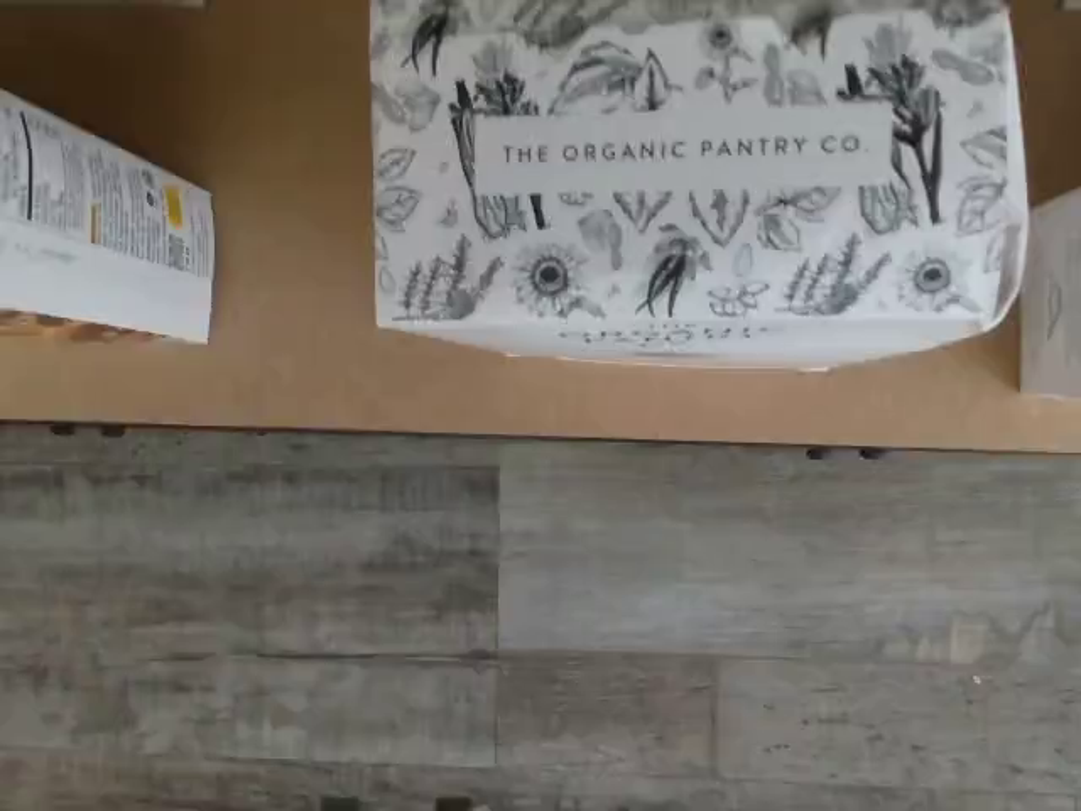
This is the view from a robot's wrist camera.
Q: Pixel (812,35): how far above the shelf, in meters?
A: 0.191
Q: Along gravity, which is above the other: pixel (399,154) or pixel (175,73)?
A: pixel (399,154)
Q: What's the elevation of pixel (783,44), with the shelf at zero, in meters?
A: 0.190
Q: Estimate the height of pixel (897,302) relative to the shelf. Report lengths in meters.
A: 0.183
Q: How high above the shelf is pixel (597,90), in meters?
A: 0.188
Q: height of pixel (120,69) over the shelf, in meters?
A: 0.000
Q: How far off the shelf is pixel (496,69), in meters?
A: 0.187
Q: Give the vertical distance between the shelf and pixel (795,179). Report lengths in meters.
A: 0.189
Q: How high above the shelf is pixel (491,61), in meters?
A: 0.187
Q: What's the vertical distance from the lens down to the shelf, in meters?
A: 0.378
